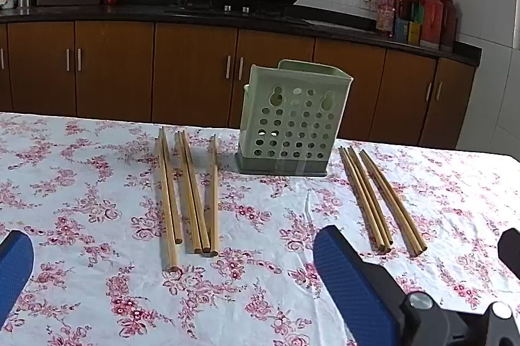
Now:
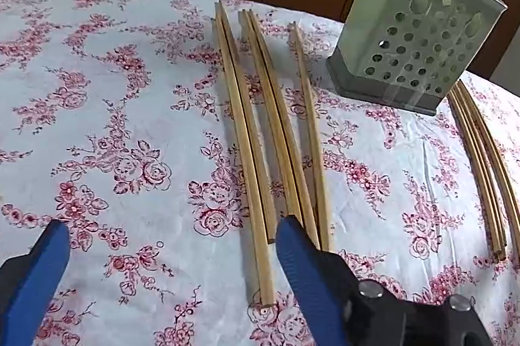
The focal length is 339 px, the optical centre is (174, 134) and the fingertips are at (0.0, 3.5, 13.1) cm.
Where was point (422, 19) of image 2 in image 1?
[282, 108]
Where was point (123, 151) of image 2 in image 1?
[94, 205]
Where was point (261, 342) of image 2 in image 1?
[170, 287]
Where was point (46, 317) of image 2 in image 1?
[46, 273]
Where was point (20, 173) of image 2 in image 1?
[35, 213]
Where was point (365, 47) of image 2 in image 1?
[249, 137]
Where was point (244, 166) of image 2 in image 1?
[164, 210]
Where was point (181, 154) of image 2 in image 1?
[128, 205]
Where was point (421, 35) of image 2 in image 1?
[287, 119]
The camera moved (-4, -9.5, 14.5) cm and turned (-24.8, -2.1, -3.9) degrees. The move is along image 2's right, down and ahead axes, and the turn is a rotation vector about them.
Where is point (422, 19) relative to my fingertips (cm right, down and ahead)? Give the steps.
Match in image 1: (282, 108)
Lens distortion: too large to triangulate
Depth by eye: about 20.1 cm
Right of the camera: about 19.5 cm
Down from the camera: about -9.0 cm
From the fingertips = (right, down, depth) - fingertips = (19.5, -9.0, 20.1) - (0.0, 3.5, 13.1) = (19.5, -12.5, 7.0) cm
If I closed now, would that point be between the fingertips? no
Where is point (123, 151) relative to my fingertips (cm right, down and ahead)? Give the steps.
Match in image 1: (94, 205)
Lens distortion: small
Without the rotation = (94, 205) rotated by (24.8, 2.1, 3.9) degrees = (107, 51)
Parallax in y = 51 - 151 = -100 px
Pixels from centre = 51 - 134 = -83 px
Depth = (focal length * move down - pixels from centre * move ahead) / parallax = (339 * (-9.5) - (-83) * 14.5) / (-100) = (-3220.5 - (-1203.5)) / (-100) = -2017 / (-100) = 20.2 cm
Right of the camera = (x - centre x) * depth / focal length = (123 - 174) * 20.2 / 339 = -3.0 cm
Down from the camera = (y - centre y) * depth / focal length = (151 - 134) * 20.2 / 339 = 1.0 cm
From the fingertips = (right, down, depth) - fingertips = (-3.0, 1.0, 20.2) - (0.0, 3.5, 13.1) = (-3.0, -2.5, 7.1) cm
If I closed now, would that point be between the fingertips? no
